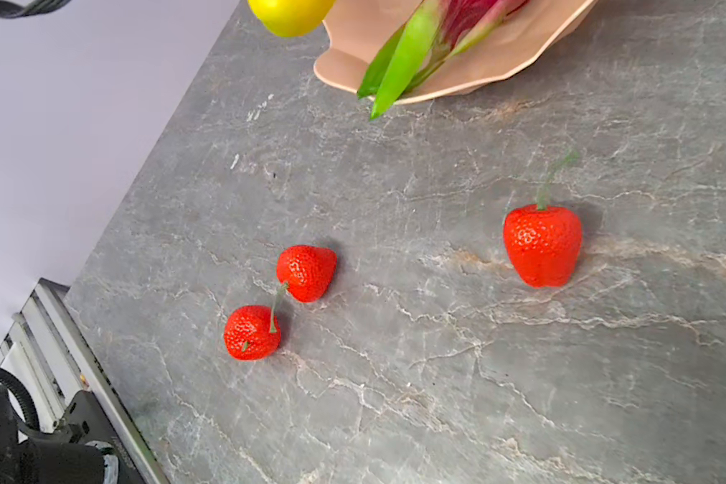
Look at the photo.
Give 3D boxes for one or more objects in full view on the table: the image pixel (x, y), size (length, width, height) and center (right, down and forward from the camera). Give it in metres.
1. red strawberry: [543, 242]; [0.053, 0.036, 0.036]; [0.099, -0.004, 0.255] m
2. red strawberry: [308, 271]; [0.035, 0.027, 0.034]; [-0.037, 0.025, 0.344] m

